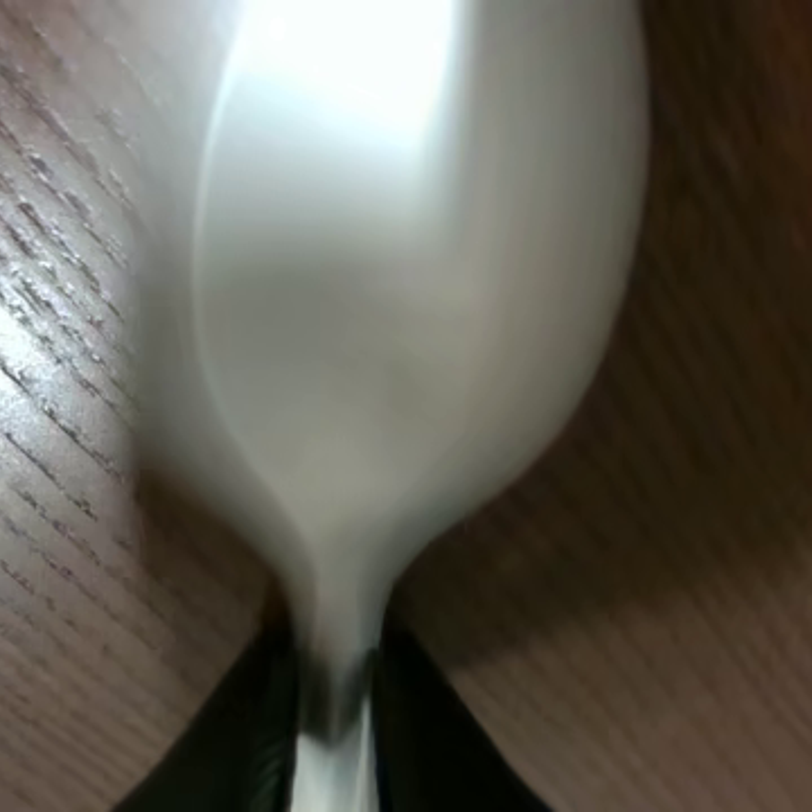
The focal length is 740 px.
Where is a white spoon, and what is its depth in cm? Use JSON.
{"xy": [382, 319], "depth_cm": 7.7}
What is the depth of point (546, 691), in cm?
10.1
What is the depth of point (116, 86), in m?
0.07
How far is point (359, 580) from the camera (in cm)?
9.1
